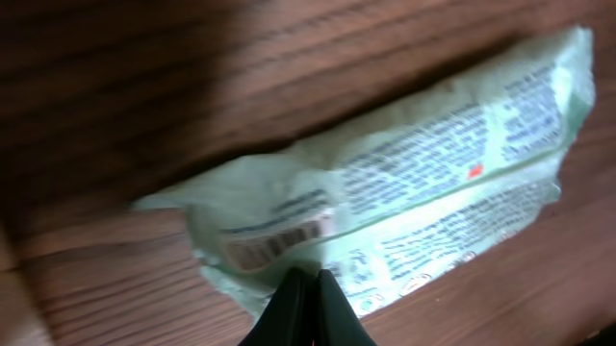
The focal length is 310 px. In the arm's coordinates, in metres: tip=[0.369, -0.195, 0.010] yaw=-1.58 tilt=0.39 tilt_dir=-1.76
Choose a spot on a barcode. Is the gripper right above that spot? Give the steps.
Barcode: at (253, 253)
Where the gripper would land: (287, 246)
Error right in the image ≈ -0.014 m
Error up in the image ≈ 0.017 m (measured parallel to the ground, though from here the point appears below the landing spot)
Image right, in the arm's axes = (cos(yaw), sin(yaw)) = (cos(-1.58), sin(-1.58)) = (-0.009, -1.000)
Image up, in the arm's axes = (-sin(yaw), cos(yaw)) = (1.000, -0.009)
Move = error right × image right + error up × image up = -0.014 × (-0.009, -1.000) + 0.017 × (1.000, -0.009) = (0.017, 0.014) m
New position = tip + move = (0.369, -0.195) + (0.017, 0.014) = (0.386, -0.181) m
Distance to move = √(0.017² + 0.014²) = 0.022 m
Lined up (within 0.02 m)? 0.022 ≥ 0.02, so no
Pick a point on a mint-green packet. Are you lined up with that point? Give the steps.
Mint-green packet: at (395, 193)
Where the gripper would land: (287, 246)
Error right in the image ≈ 0.025 m
Error up in the image ≈ 0.030 m
Image right, in the arm's axes = (cos(yaw), sin(yaw)) = (cos(-1.58), sin(-1.58)) = (-0.009, -1.000)
Image up, in the arm's axes = (-sin(yaw), cos(yaw)) = (1.000, -0.009)
Move = error right × image right + error up × image up = 0.025 × (-0.009, -1.000) + 0.030 × (1.000, -0.009) = (0.030, -0.025) m
New position = tip + move = (0.369, -0.195) + (0.030, -0.025) = (0.399, -0.220) m
Distance to move = √(0.030² + (-0.025)²) = 0.039 m
Lined up (within 0.02 m)? 0.039 ≥ 0.02, so no
